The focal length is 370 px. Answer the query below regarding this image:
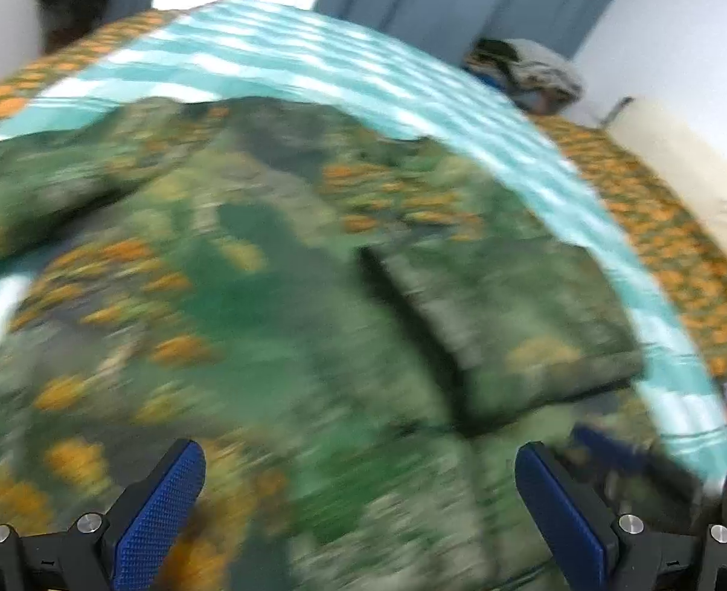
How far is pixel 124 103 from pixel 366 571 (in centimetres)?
49.0

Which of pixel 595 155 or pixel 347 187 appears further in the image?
pixel 595 155

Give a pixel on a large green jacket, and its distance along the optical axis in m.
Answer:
(253,312), 0.196 m

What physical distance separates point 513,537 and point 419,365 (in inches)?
4.42

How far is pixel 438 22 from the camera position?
1.698 meters

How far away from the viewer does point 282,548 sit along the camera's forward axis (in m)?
0.118

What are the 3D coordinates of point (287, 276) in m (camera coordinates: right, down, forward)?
(-0.046, -0.012, 0.223)

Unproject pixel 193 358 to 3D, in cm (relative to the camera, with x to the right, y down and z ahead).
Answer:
(-8.2, 2.9, 16.4)

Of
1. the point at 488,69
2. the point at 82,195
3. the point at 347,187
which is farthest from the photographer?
the point at 488,69

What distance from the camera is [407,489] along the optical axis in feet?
0.505

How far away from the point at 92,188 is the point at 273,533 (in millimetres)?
226

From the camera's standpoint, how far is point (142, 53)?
0.443 m

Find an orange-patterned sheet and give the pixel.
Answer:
(692,252)

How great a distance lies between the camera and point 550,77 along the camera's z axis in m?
1.785

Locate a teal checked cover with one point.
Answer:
[301,51]

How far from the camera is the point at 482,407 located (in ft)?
0.660

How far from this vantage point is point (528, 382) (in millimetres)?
224

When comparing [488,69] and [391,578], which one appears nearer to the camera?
[391,578]

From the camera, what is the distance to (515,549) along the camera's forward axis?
0.470ft

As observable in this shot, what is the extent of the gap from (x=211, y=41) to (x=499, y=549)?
33.08 inches
